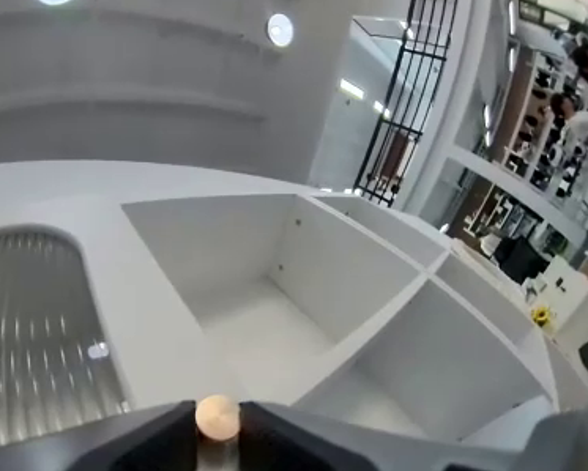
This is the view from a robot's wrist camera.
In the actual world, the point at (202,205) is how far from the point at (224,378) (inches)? 13 inches
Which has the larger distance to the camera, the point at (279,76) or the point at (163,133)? The point at (279,76)
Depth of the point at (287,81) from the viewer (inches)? 197 inches
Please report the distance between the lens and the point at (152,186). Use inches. 41 inches
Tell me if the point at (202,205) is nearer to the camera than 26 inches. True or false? True
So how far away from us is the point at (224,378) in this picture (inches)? 5 inches
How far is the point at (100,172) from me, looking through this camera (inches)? 42 inches
